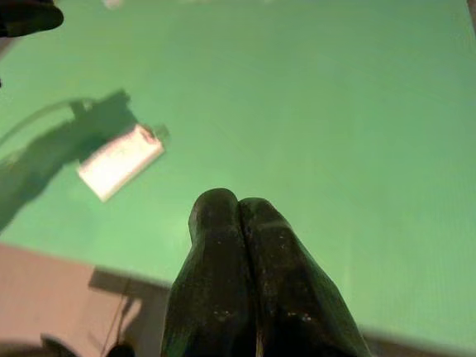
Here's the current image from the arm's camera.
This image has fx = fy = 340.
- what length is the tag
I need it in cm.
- 9.6 cm
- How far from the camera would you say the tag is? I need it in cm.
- 32.9 cm
